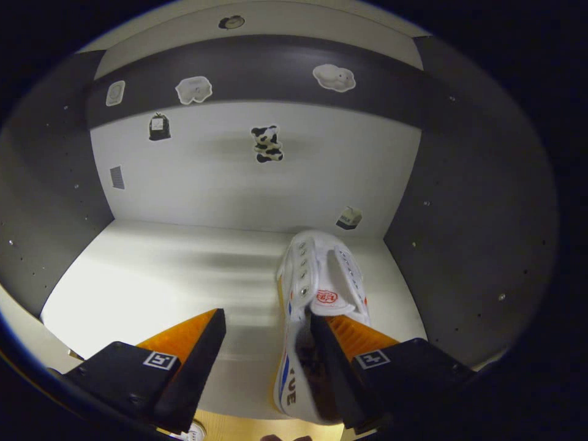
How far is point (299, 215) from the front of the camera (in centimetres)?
28.6

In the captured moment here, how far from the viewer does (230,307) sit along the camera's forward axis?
0.570 ft

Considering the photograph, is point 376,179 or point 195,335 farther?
point 376,179

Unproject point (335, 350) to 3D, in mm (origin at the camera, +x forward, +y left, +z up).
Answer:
(83, -26, -79)

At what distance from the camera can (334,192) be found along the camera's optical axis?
0.873 ft

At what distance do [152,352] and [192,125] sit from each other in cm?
25.8

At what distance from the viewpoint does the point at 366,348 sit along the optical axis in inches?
3.15

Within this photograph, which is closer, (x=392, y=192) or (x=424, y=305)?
(x=424, y=305)

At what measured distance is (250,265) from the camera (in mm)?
232

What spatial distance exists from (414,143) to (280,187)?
8.18 inches

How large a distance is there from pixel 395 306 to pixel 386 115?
26.7 centimetres

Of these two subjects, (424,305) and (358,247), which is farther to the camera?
(358,247)

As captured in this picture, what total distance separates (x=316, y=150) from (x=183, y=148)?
0.565 feet

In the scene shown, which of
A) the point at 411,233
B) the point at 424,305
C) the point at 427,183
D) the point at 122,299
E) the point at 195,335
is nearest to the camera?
the point at 195,335

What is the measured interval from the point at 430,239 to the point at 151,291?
33.5 cm

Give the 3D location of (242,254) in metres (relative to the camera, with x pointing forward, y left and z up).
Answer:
(0.247, 0.066, -0.051)

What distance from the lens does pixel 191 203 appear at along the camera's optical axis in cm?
25.9

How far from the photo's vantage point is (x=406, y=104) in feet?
0.612

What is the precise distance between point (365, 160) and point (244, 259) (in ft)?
0.715

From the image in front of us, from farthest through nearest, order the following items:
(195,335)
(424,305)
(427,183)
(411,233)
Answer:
(411,233) → (427,183) → (424,305) → (195,335)

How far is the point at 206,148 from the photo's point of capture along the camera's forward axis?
215 millimetres

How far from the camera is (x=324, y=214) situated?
0.287 meters

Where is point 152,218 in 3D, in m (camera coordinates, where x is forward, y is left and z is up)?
(0.268, 0.238, 0.006)
